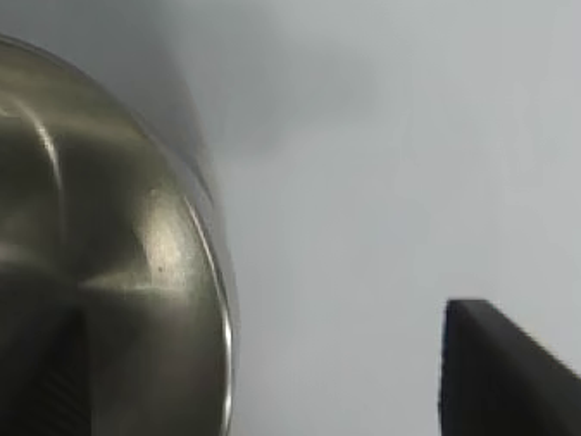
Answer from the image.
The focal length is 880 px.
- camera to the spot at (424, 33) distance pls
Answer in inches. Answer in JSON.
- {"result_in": 13.0}
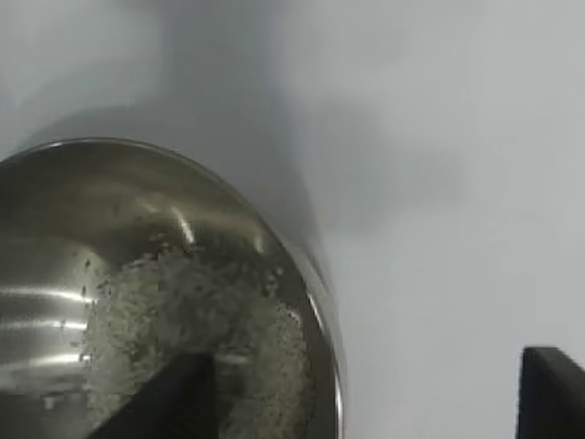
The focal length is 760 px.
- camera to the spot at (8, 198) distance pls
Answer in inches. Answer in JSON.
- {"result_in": 12.6}
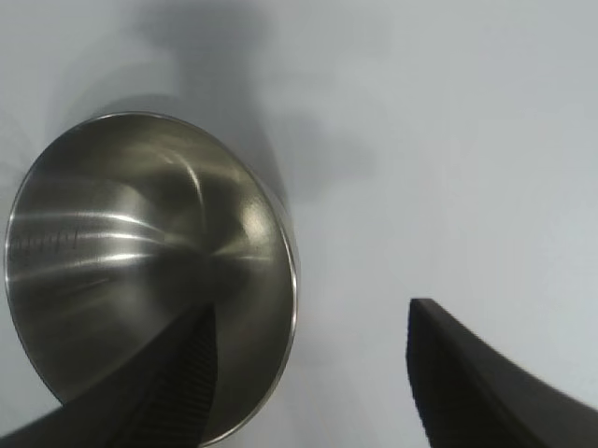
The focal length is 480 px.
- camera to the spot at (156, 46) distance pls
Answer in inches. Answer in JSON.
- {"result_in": 14.4}
